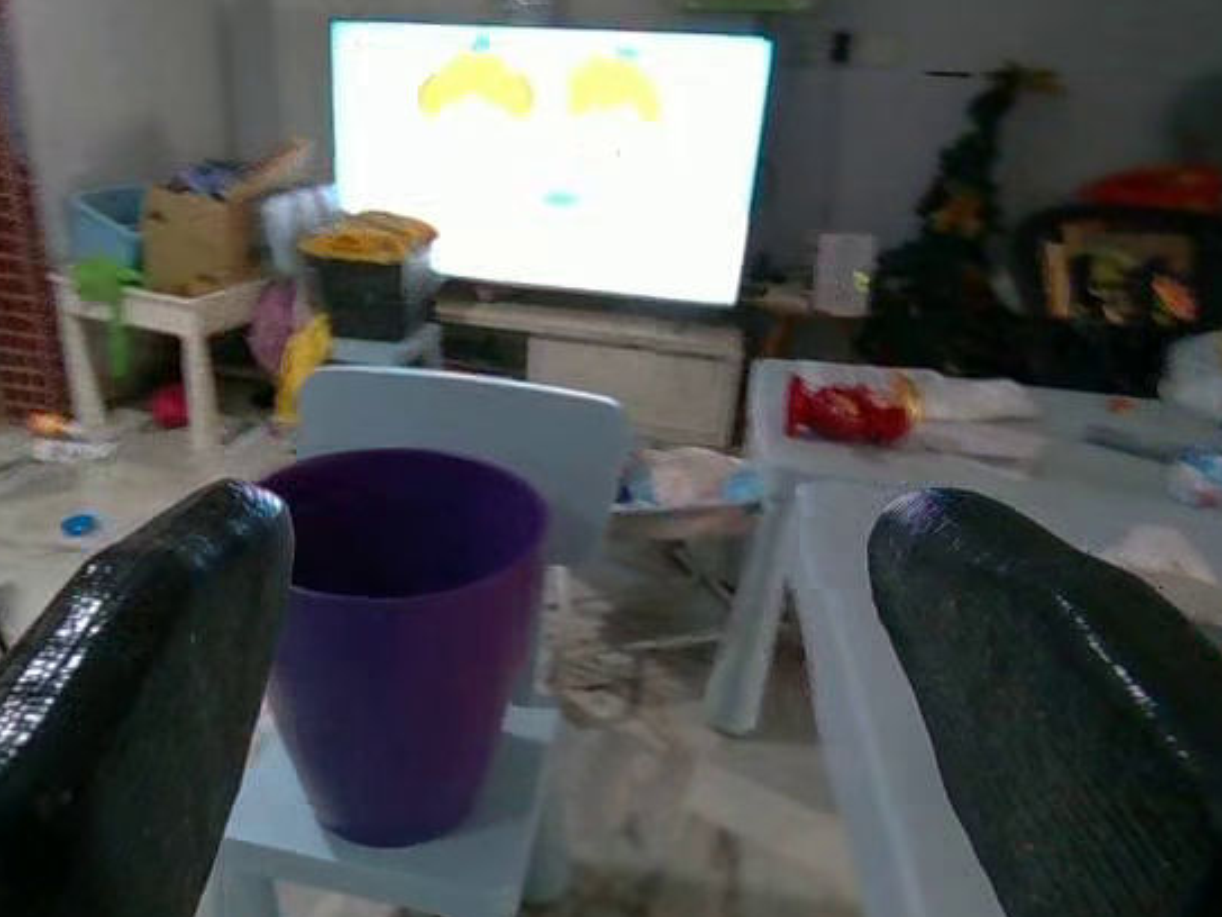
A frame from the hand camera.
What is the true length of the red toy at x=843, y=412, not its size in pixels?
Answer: Probably 0.6 feet.
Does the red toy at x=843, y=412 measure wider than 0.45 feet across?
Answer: no
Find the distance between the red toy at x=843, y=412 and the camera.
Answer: Estimated at 4.2 feet.
